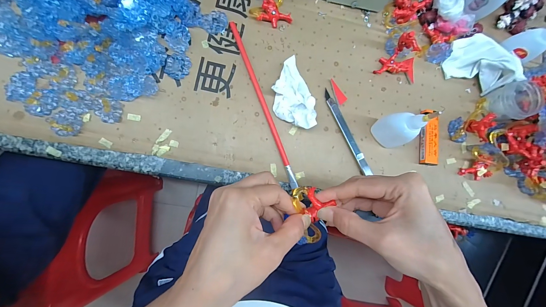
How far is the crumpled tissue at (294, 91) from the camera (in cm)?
31.9
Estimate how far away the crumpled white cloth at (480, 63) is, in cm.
36.0
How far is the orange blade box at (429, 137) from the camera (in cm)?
34.9
